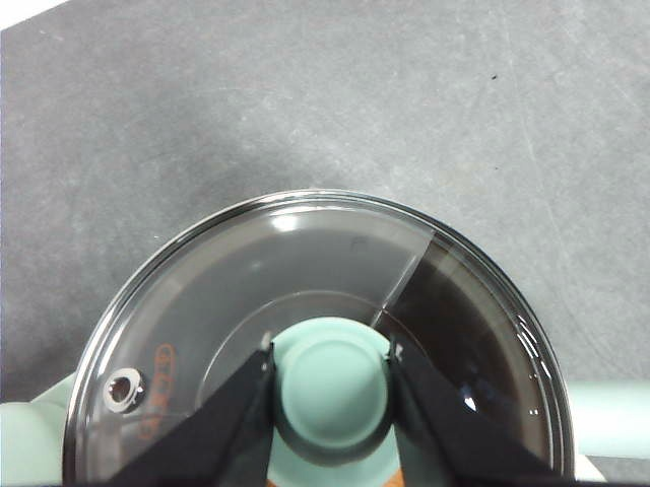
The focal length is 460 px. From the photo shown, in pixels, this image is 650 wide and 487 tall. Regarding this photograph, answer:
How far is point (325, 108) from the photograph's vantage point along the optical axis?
0.373 metres

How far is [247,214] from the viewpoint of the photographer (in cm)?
16.9

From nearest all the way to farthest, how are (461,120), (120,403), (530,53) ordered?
(120,403)
(461,120)
(530,53)

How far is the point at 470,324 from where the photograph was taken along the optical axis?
16.6cm

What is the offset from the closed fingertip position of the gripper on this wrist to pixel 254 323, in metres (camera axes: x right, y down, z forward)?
(-0.032, 0.002, 0.060)

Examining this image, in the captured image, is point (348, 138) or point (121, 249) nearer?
point (121, 249)

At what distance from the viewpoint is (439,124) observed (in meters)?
0.372

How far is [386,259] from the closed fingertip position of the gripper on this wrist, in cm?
6.4

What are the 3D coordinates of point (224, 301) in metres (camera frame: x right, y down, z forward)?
(-0.041, 0.022, 0.176)

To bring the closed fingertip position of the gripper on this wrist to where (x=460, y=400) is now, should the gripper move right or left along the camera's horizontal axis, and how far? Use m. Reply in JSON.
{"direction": "right", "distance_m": 0.023}

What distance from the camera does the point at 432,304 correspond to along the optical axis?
17.4 centimetres

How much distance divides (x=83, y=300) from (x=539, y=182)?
1.104 ft

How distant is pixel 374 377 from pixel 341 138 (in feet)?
0.915

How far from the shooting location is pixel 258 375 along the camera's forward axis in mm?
101

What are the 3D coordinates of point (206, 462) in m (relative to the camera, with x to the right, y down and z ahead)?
(-0.020, 0.034, 0.073)

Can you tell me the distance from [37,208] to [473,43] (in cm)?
37.4

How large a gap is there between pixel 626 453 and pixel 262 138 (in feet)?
0.969

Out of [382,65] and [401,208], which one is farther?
[382,65]

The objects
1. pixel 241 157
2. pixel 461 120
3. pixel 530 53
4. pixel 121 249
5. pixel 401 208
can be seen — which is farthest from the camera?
pixel 530 53

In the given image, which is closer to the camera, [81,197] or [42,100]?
[81,197]

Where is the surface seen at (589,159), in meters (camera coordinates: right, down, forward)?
(0.202, -0.066, 0.364)

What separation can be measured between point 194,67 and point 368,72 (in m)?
0.144

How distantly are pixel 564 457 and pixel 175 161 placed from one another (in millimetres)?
305

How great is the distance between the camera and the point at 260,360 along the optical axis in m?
0.108

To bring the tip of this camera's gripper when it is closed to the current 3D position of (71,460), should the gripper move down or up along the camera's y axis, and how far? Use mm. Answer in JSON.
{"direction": "down", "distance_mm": 35}

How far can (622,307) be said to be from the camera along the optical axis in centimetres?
31.9

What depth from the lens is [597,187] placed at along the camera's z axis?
35.5 cm
